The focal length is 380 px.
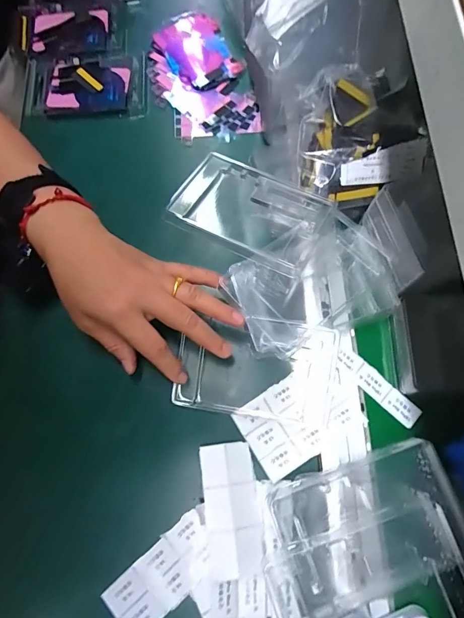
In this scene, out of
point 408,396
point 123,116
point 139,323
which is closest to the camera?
point 139,323

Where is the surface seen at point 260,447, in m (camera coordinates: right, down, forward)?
(0.024, 0.117, 0.317)

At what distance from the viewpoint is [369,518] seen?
11.70 inches

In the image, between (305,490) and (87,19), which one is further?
(87,19)

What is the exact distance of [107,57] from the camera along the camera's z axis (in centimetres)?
44.1

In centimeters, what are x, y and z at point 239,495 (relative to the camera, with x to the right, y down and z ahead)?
(0.6, 15.1, 30.1)

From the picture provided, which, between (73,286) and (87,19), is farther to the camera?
(87,19)

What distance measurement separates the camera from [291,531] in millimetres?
297

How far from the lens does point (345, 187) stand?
1.113ft

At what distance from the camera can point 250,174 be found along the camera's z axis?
350mm

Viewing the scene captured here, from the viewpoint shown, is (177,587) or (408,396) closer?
(177,587)

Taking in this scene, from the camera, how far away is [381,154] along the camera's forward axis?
331 mm

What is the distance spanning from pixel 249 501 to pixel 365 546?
3.81 inches

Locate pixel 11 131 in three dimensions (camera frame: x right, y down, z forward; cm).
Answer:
(-20.8, -16.8, 35.8)

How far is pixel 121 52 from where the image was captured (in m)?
0.442

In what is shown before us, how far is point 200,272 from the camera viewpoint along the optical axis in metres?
0.316

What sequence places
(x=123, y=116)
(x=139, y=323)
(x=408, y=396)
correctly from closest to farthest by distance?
1. (x=139, y=323)
2. (x=408, y=396)
3. (x=123, y=116)

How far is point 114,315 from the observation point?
0.278 meters

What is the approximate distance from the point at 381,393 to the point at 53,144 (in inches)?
16.98

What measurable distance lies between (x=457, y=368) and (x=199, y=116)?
35.9 cm

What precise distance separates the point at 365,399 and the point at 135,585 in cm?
24.1

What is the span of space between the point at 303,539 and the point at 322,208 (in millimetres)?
280

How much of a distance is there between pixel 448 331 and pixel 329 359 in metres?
0.102
